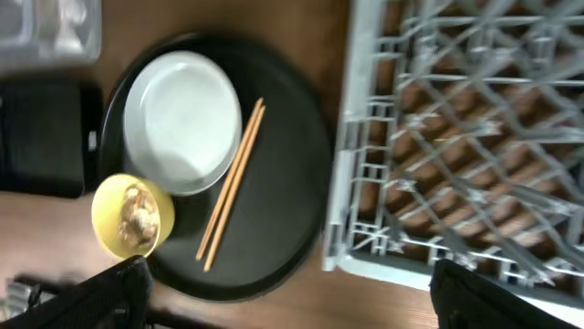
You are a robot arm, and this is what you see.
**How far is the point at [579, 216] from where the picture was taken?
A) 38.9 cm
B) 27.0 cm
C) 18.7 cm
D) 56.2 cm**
B

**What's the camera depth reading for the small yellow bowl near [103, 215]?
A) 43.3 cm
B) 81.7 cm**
A

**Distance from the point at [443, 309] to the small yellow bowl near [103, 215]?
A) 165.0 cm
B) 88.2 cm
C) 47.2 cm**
C

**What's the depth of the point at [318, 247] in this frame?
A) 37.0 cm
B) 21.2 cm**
A

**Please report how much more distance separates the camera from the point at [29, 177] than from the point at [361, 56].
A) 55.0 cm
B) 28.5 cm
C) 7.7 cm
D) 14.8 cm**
B

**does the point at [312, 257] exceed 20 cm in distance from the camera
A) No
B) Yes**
B

